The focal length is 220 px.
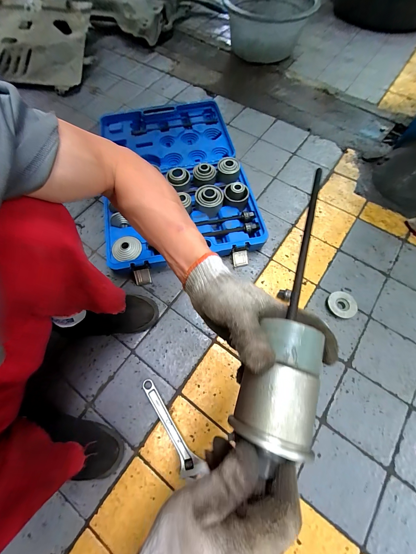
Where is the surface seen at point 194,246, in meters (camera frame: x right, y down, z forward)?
(-0.020, -0.039, 0.292)

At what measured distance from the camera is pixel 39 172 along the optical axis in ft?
0.66

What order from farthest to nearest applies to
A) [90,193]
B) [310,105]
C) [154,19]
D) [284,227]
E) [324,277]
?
1. [154,19]
2. [310,105]
3. [284,227]
4. [324,277]
5. [90,193]

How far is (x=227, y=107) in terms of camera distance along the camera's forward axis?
1.02m

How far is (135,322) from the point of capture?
56.2cm

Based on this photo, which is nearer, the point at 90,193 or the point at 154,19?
the point at 90,193

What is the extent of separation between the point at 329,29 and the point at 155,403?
6.369 ft

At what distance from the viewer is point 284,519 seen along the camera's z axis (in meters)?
0.16

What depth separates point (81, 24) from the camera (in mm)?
1114

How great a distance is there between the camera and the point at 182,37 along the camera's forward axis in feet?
3.62

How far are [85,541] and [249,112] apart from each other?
1.43 meters

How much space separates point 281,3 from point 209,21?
0.38 meters

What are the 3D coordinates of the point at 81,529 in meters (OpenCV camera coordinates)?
(-0.261, 0.520, 0.428)

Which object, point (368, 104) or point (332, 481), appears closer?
point (332, 481)

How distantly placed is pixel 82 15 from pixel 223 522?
1.84 metres

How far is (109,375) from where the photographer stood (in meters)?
0.55

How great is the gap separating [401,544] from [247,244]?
70.2 cm

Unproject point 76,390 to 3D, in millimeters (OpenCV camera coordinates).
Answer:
(-330, 284, 527)

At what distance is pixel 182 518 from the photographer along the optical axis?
0.17 metres

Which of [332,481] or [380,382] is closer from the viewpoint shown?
[332,481]

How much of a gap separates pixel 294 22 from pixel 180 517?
61.43 inches

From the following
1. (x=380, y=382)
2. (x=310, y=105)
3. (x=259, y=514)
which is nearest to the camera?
(x=259, y=514)

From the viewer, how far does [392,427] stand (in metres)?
0.53
